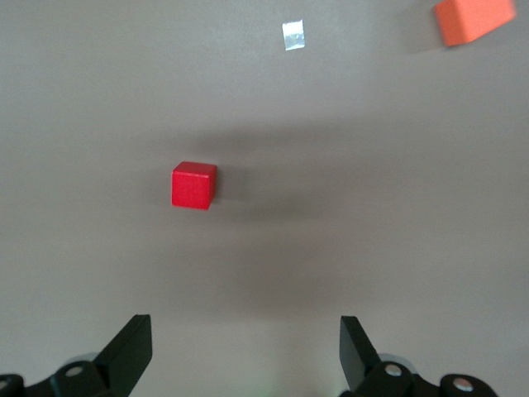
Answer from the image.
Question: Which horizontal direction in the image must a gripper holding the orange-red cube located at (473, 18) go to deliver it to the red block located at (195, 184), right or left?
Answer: left

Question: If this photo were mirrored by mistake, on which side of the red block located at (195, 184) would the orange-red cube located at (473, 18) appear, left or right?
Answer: left

